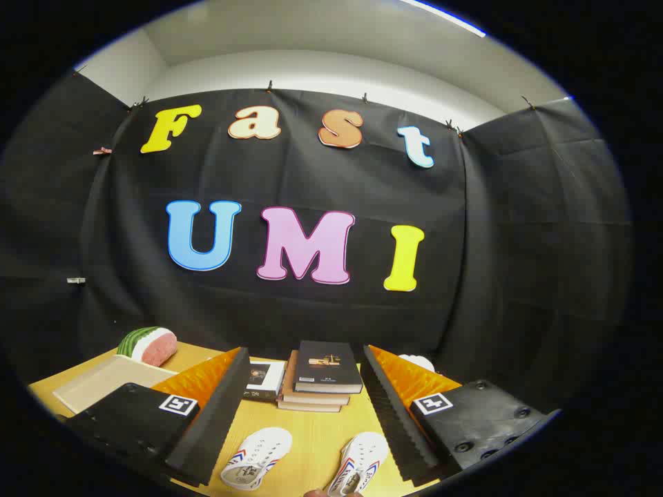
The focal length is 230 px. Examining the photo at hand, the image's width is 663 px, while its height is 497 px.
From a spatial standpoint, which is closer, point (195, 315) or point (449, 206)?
point (195, 315)

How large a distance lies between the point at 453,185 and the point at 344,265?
71.6 cm

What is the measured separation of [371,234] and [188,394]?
86.3 cm

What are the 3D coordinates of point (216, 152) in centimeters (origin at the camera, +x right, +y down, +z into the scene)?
(-47.2, -47.6, 78.7)

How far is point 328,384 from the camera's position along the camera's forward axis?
0.433m

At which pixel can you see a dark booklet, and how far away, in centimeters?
[262,379], 47.8 centimeters

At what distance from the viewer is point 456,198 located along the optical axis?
972 millimetres

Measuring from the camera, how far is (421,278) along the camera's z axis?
3.020 ft

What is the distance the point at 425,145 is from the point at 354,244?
0.682 meters

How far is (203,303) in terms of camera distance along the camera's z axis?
30.95 inches

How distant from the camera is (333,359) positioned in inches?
22.49

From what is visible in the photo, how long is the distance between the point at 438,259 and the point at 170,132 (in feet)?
4.673

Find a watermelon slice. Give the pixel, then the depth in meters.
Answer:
[148, 344], 0.441 meters

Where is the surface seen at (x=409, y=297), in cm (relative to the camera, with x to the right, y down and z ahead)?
(33.9, 23.4, 90.9)

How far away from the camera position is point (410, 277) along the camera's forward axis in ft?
2.987

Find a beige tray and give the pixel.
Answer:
(103, 382)

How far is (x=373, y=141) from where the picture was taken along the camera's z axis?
898mm

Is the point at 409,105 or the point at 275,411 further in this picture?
the point at 409,105

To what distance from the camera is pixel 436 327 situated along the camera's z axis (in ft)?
3.040

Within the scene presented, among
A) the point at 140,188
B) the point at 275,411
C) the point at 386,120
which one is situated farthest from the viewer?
the point at 386,120
